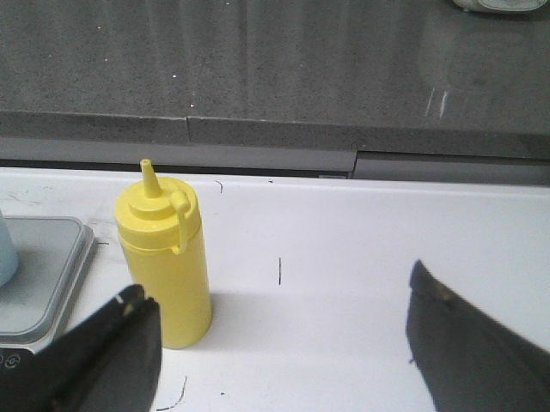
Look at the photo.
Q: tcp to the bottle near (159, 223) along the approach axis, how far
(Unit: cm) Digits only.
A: 17.0
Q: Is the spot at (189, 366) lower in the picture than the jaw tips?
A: yes
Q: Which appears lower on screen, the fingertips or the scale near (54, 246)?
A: the fingertips
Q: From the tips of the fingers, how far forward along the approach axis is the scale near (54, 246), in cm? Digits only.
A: 28.9
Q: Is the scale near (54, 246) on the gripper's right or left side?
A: left
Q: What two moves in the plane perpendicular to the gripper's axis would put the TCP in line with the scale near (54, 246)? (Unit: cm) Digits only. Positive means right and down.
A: -22.7, 12.9
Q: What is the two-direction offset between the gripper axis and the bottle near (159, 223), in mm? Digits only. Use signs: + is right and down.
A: -83, 50
